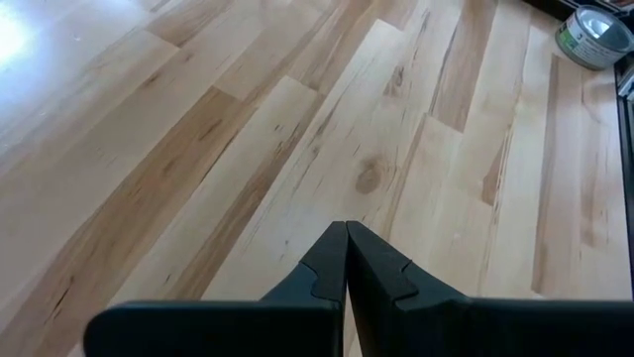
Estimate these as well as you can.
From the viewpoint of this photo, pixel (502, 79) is 37 centimetres away.
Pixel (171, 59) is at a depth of 27 centimetres.
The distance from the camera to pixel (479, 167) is 30 centimetres.
